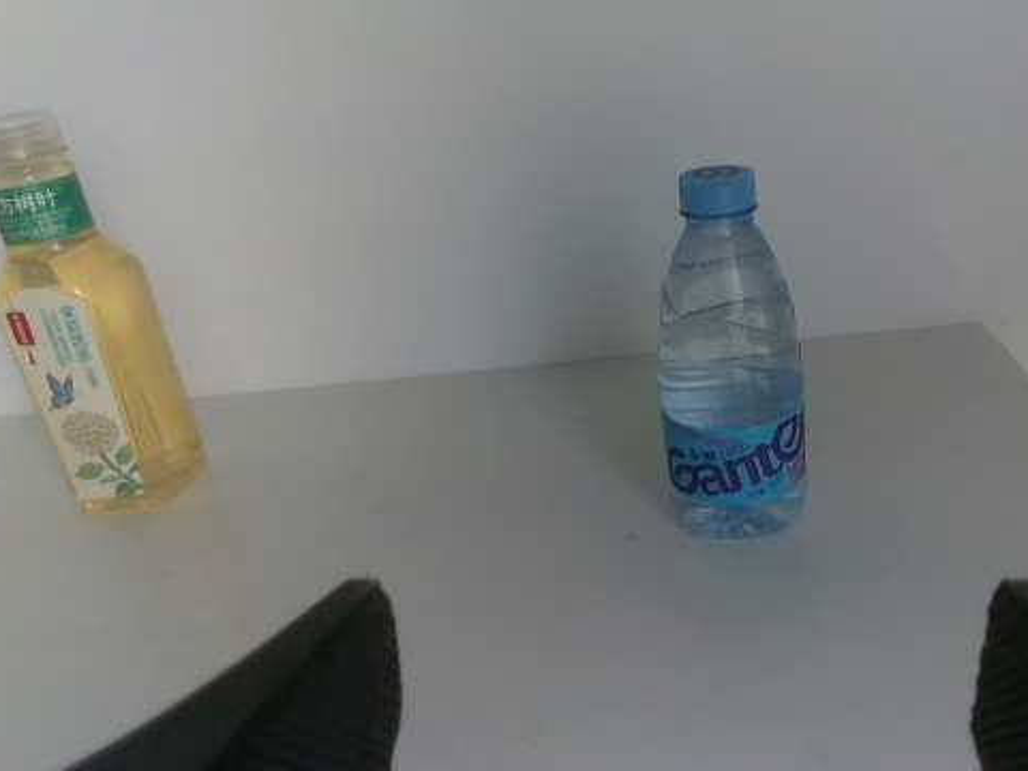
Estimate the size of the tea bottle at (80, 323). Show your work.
Physical size: about 20.4 cm
Edges: (3, 117), (148, 504)
Size in the image = sqrt((148 - 3)^2 + (504 - 117)^2) = 413 px
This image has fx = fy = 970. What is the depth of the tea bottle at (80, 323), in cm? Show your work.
Distance from the camera = focal length * physical size / size in the image = 970 * 20.4 / 413 = 47.9 cm
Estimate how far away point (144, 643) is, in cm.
41.1
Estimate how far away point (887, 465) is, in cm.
48.8
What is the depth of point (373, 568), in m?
0.446
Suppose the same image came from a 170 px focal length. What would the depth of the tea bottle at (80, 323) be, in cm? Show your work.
Distance from the camera = focal length * physical size / size in the image = 170 * 20.4 / 413 = 8.4 cm
